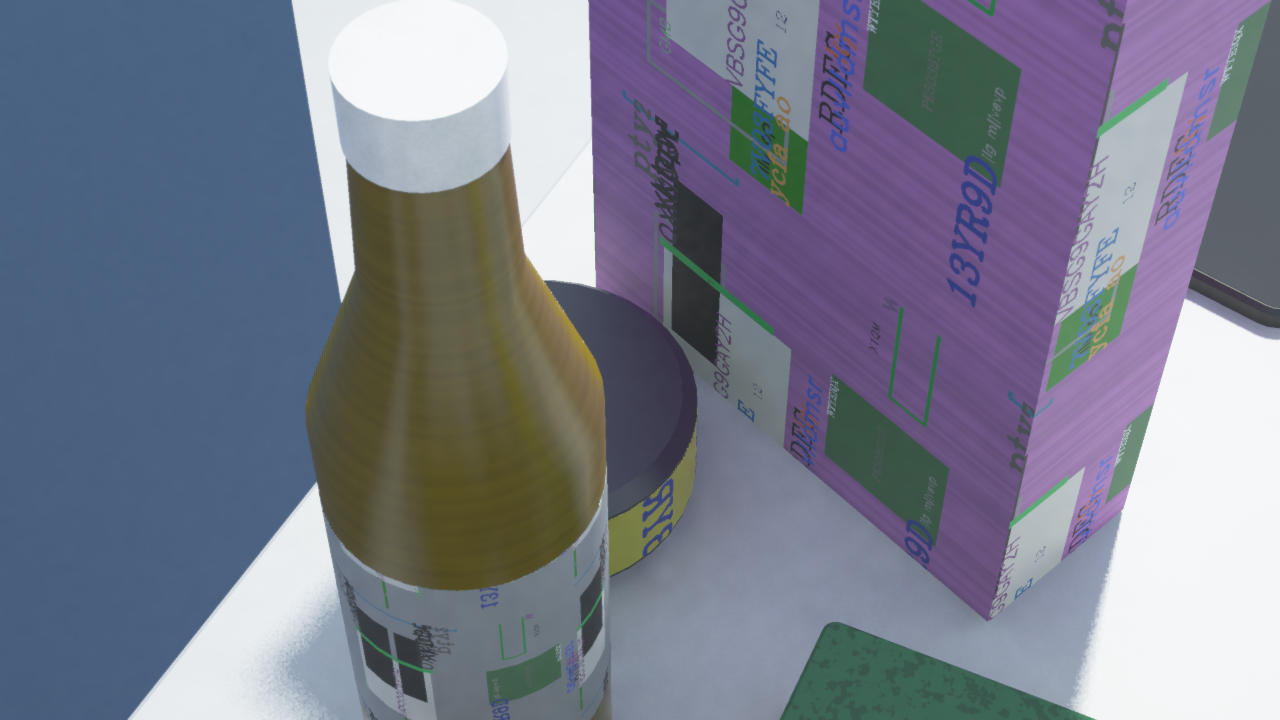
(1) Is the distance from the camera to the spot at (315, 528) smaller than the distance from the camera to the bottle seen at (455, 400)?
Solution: No
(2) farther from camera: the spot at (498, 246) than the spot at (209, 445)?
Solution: No
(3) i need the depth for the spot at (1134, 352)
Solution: That's 52.1 centimetres.
